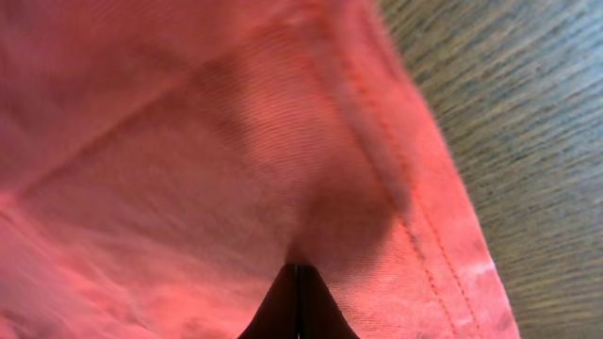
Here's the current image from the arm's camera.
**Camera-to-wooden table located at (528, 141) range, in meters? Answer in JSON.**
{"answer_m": 0.054}

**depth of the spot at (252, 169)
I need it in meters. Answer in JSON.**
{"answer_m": 0.076}

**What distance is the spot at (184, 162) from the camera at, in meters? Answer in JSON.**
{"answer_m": 0.081}

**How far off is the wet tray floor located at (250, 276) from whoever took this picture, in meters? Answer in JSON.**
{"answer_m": null}

